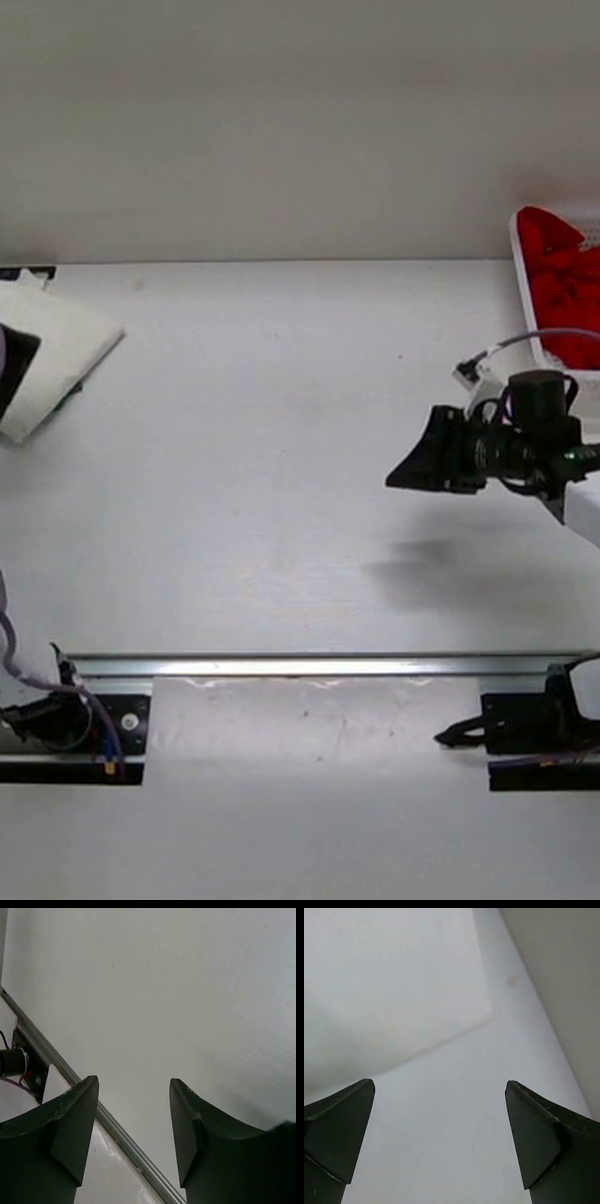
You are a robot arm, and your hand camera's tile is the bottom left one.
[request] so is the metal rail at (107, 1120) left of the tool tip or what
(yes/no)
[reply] Yes.
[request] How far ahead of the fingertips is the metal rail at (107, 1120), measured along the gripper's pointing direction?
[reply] 8.8 centimeters.
